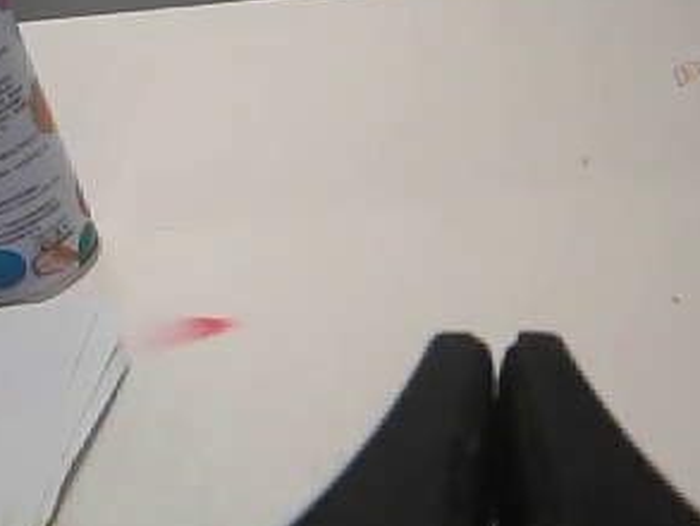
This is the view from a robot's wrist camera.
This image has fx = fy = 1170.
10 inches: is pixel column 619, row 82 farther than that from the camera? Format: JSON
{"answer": true}

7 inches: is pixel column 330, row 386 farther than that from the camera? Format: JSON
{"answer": true}

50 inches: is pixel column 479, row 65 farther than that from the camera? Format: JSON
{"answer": false}

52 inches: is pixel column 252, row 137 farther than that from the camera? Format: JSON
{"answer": false}

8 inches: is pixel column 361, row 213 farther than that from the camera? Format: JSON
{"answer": true}

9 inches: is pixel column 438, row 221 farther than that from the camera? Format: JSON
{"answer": true}

